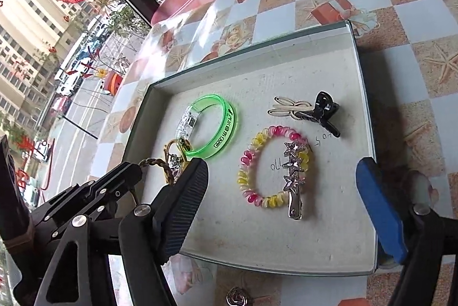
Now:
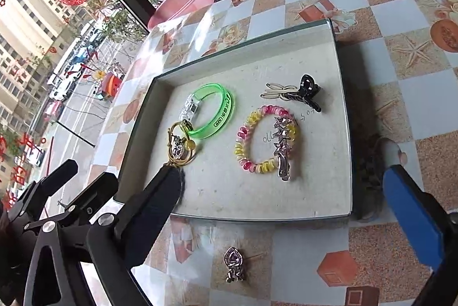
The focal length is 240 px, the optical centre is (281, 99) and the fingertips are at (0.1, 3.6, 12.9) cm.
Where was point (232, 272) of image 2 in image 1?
out of view
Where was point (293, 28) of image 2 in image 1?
[306, 32]
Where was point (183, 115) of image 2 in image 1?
[180, 130]
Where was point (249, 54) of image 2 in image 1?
[254, 61]
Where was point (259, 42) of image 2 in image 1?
[267, 47]
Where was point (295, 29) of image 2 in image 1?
[308, 32]
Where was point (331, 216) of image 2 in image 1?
[350, 267]
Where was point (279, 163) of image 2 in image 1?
[290, 200]
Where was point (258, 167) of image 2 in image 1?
[264, 200]
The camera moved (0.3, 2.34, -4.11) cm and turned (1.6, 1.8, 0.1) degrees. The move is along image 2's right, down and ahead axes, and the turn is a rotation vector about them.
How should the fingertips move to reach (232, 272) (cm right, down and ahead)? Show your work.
Same point in image 1: out of view, so can't triangulate
Estimated depth ≈ 17.2 cm
Right of the camera ≈ -4.4 cm
Down from the camera ≈ 15.6 cm
From the fingertips = (right, down, depth) - fingertips = (-4.4, 15.6, 17.2) - (0.1, 3.6, 12.9) = (-4.5, 12.0, 4.3) cm
Between the fingers? no
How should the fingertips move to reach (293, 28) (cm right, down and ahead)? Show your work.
Same point in image 1: (306, 32)
Lens distortion: small
With the camera's turn undone = (306, 32) rotated by (-1.6, -1.8, -0.1) degrees = (298, 39)
Shift in y = 39 - 28 = 11 px
Pixels from centre = 39 - 99 = -60 px
Depth = (focal length × move down - pixels from centre × move ahead) / shift = (240 × 2.34 - (-60) × (-4.11)) / 11 = (561.6 - 246.6) / 11 = 315 / 11 = 28.6 cm
Right of the camera ≈ 1.5 cm
Down from the camera ≈ -8.7 cm
From the fingertips = (right, down, depth) - fingertips = (1.5, -8.7, 28.6) - (0.1, 3.6, 12.9) = (1.4, -12.3, 15.7) cm
Between the fingers? no
